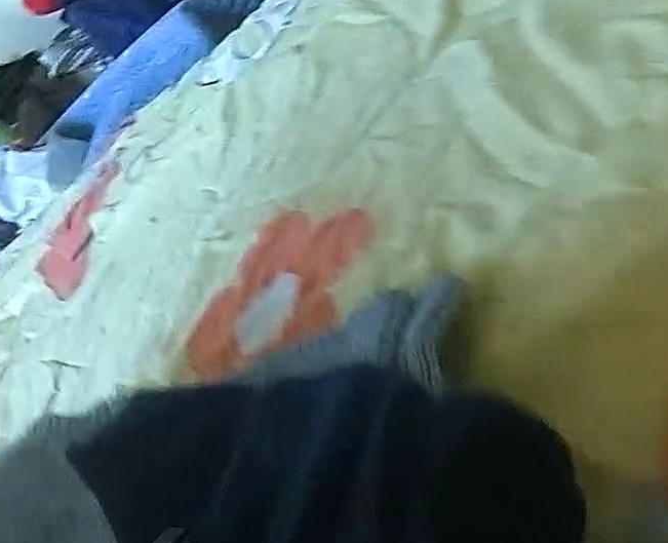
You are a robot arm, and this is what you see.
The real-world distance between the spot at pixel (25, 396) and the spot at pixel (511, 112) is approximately 34.5 cm.
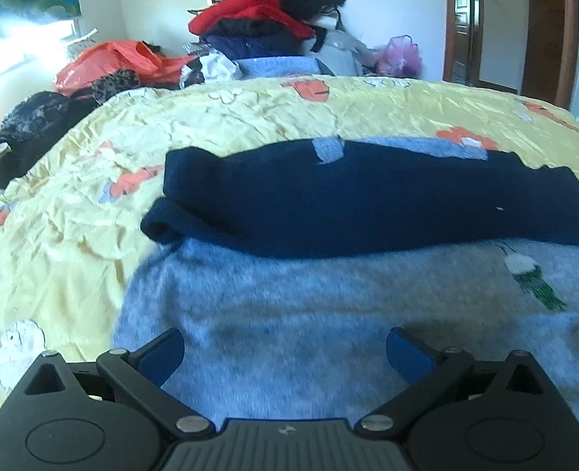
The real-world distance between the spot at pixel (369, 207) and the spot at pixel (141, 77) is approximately 87.8 cm.
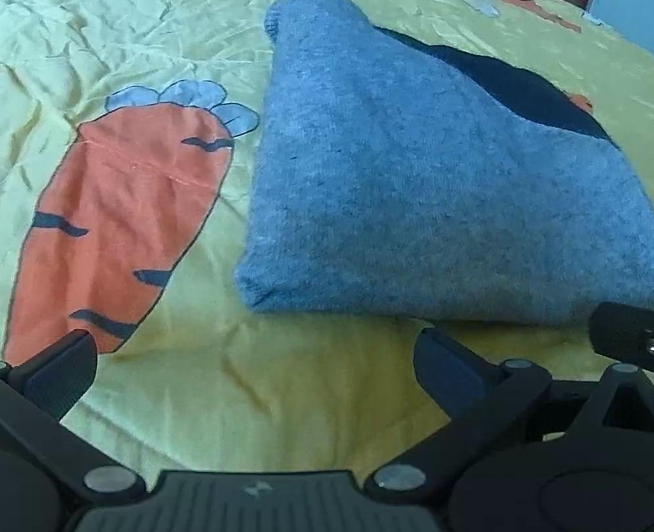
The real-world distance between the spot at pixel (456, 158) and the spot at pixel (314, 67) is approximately 8.5 cm.
